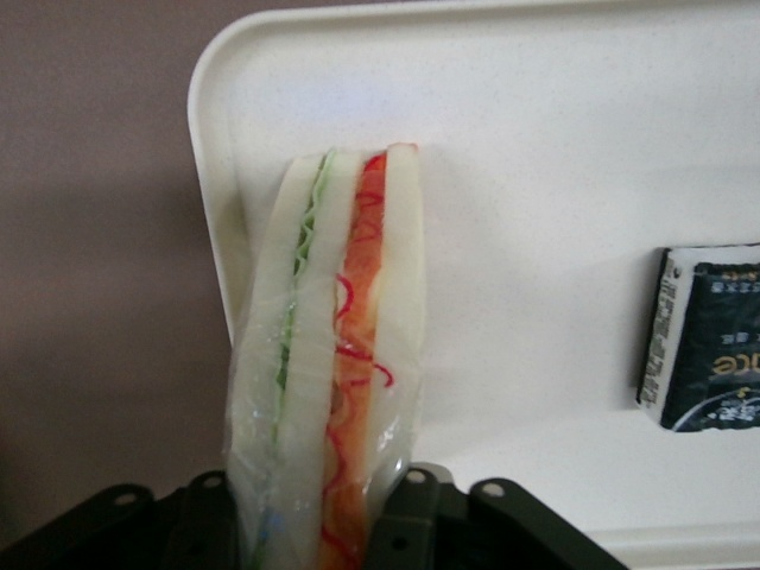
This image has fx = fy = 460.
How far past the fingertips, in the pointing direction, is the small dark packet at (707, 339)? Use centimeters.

2.0 cm.

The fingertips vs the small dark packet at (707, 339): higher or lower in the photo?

Lower.

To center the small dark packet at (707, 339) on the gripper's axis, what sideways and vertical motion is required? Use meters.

Right by 0.139 m / up by 0.031 m.

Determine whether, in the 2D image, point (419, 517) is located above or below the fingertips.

Below.

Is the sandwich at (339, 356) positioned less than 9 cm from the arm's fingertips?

Yep.

